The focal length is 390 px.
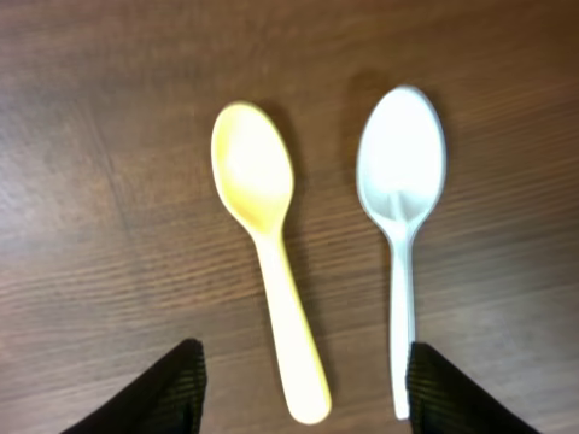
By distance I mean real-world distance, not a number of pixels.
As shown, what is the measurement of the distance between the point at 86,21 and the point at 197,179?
7.8 cm

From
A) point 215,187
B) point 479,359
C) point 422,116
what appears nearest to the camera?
point 422,116

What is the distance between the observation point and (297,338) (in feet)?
0.617

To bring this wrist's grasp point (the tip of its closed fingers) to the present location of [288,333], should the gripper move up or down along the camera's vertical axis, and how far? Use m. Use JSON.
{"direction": "down", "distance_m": 0.021}

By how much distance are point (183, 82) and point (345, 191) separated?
85 mm

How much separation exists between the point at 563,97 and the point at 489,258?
0.082 meters

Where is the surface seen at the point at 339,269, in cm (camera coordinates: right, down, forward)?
(2.4, 2.5, 18.9)

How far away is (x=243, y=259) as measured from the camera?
0.187 m

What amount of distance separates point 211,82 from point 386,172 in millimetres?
85

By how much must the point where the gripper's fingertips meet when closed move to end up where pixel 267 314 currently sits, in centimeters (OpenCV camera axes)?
(-1.4, 1.3, 9.8)

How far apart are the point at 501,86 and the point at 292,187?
105mm

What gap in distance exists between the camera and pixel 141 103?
171 mm

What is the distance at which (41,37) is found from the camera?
165 millimetres

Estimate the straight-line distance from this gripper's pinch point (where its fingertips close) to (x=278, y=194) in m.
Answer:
0.088

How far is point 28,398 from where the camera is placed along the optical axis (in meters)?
0.199

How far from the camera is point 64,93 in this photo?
169mm

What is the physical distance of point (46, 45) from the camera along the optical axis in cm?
16.5

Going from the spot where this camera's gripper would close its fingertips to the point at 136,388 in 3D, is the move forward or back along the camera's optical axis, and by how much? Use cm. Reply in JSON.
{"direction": "back", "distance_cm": 2.6}

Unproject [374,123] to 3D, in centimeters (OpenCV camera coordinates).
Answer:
(3.5, -3.9, 16.0)

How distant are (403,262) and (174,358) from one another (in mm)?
129

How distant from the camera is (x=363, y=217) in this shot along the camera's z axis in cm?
18.4

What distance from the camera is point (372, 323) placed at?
0.195m

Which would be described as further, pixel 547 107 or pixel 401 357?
pixel 401 357

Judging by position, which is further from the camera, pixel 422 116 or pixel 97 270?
pixel 97 270

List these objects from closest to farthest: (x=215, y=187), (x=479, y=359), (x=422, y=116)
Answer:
(x=422, y=116), (x=215, y=187), (x=479, y=359)

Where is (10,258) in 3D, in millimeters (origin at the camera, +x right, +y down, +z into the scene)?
(-128, 19, 184)
